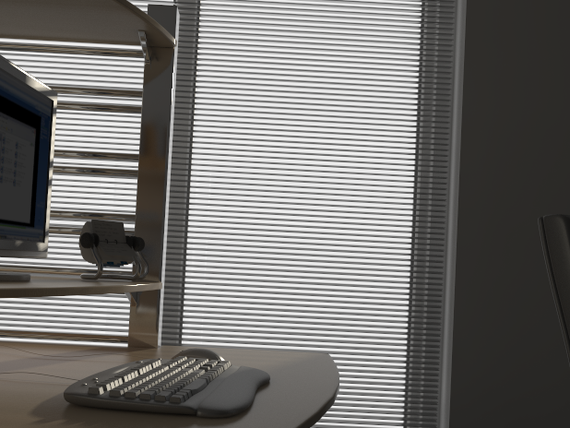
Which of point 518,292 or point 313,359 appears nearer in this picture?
point 313,359

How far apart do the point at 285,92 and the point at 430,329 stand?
99 cm

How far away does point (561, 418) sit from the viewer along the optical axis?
112 inches

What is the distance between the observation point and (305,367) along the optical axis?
1726mm

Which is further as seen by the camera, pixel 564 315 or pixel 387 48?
pixel 387 48

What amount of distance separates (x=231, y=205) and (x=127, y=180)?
0.42 meters

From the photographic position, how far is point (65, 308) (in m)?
2.97

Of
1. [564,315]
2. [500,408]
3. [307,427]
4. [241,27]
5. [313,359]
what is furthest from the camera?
[241,27]

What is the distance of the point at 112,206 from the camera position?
2875 mm

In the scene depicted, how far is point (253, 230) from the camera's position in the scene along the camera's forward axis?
9.49ft

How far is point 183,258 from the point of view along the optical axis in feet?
9.47

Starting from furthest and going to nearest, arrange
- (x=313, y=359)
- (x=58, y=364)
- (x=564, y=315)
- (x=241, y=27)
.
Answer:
(x=241, y=27) → (x=313, y=359) → (x=58, y=364) → (x=564, y=315)

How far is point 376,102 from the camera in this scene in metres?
2.97

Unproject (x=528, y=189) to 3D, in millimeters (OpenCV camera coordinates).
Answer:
(849, -85, 2882)

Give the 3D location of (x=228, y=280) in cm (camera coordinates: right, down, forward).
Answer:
(-21, 25, 300)

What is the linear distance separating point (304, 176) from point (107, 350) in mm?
1246

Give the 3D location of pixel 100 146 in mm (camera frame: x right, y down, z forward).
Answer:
(-684, -251, 3013)

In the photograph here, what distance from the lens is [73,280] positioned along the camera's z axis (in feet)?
5.59

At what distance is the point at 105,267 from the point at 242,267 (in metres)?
0.48

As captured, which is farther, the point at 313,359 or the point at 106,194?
the point at 106,194

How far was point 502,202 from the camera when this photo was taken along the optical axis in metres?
2.88

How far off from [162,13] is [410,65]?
124 centimetres

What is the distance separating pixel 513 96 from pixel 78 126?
5.15 ft
